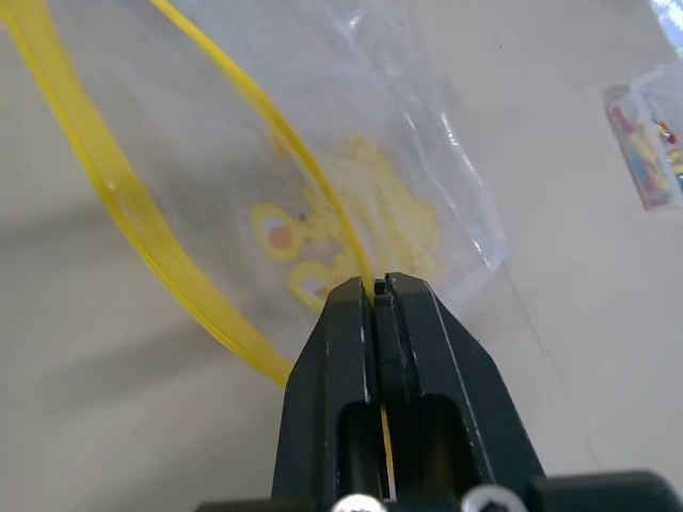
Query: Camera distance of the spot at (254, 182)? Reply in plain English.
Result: Depth: 13.9 cm.
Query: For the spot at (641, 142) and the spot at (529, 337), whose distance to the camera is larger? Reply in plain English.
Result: The spot at (641, 142) is the farther one.
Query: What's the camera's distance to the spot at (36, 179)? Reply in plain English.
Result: Roughly 11.4 cm from the viewpoint.
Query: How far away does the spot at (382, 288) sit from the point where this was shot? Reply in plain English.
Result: It's about 9.1 cm away.
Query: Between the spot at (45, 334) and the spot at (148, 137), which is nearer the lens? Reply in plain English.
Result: The spot at (45, 334) sits closer.
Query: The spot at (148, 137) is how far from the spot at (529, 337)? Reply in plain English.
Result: It's about 16.8 cm.
